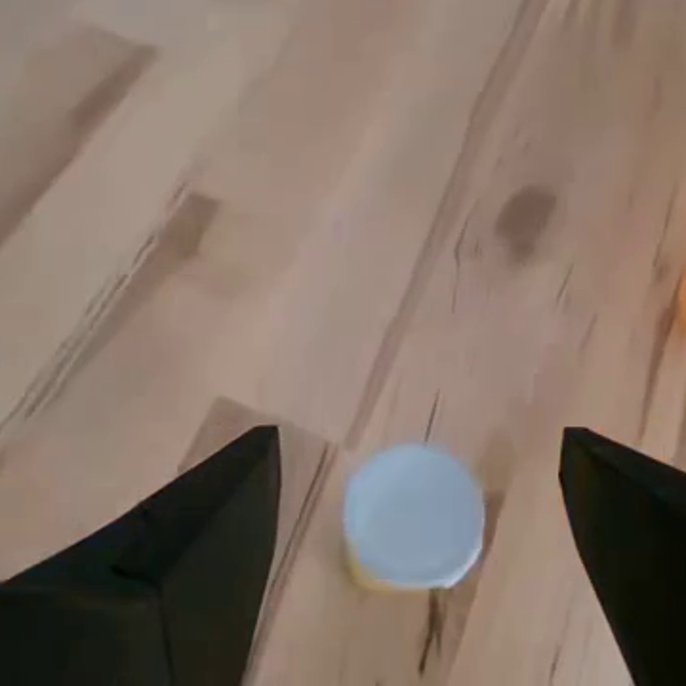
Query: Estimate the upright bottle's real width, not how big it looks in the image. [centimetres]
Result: 2.7cm
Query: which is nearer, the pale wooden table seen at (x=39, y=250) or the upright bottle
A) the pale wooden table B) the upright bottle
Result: B
